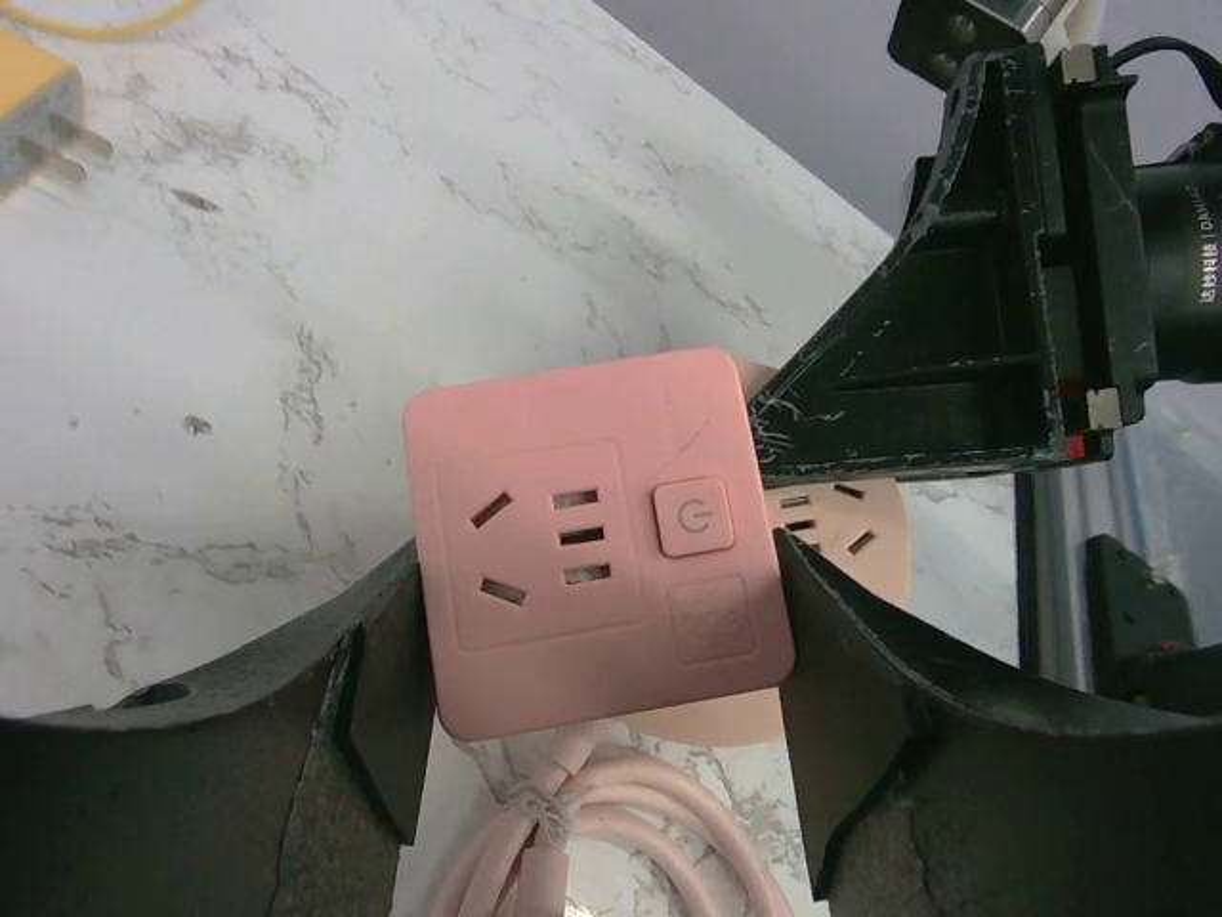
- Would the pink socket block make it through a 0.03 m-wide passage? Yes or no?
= no
